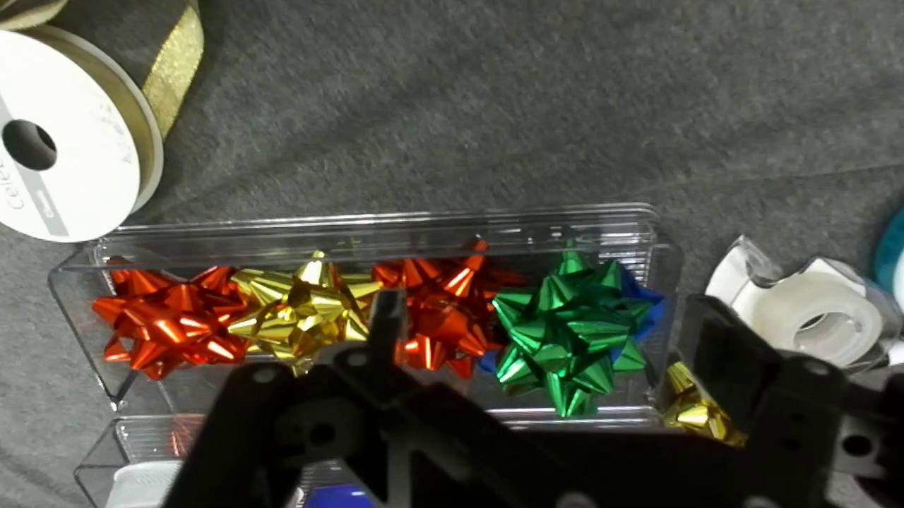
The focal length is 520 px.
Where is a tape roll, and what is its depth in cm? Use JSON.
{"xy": [80, 140], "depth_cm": 19.2}
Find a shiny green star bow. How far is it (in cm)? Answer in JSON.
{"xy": [575, 322], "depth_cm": 19.7}
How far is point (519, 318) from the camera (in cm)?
20.2
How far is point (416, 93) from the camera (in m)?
0.201
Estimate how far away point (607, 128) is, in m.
0.205
